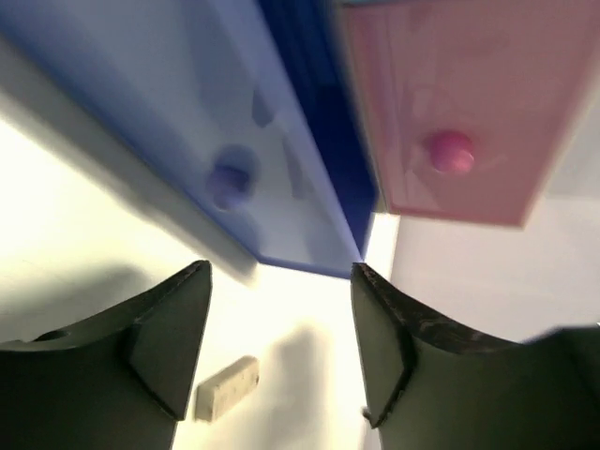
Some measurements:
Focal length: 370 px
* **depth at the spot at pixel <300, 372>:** 37 cm.
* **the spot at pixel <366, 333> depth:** 11 cm.
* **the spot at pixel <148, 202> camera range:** 16 cm.
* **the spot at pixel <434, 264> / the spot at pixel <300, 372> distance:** 63 cm.
